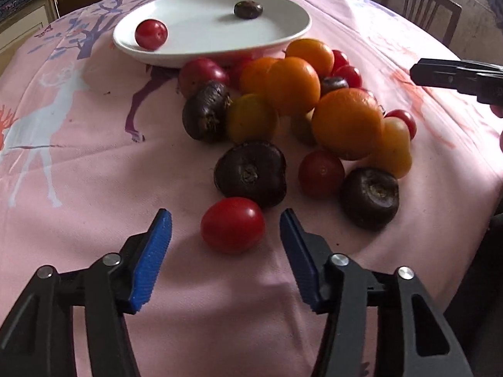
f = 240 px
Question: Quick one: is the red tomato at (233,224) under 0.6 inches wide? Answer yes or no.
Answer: no

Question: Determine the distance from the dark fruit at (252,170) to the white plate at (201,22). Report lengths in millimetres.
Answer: roughly 270 millimetres

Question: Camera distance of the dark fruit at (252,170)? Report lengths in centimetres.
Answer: roughly 13.4 centimetres

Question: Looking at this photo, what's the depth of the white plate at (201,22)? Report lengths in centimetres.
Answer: roughly 30.6 centimetres

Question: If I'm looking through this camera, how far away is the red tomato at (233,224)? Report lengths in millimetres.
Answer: roughly 112 millimetres

